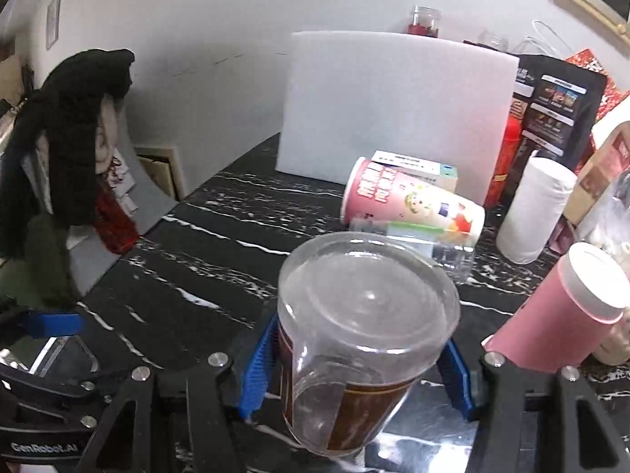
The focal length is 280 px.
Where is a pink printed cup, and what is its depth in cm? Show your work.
Pixel: (379, 192)
Edges: (345, 187), (479, 235)
Size in the image = √((479 − 345)² + (235 − 187)²) = 142 px
Real size ≈ 16.5 cm
Depth = focal length × real size / size in the image = 280 × 16.5 / 142 = 32.5 cm
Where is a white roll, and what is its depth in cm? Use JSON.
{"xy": [545, 187], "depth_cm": 26.7}
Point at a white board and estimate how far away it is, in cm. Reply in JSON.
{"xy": [362, 93], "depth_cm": 37.7}
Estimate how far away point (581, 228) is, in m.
0.309
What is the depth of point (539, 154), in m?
0.350
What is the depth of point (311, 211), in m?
0.390
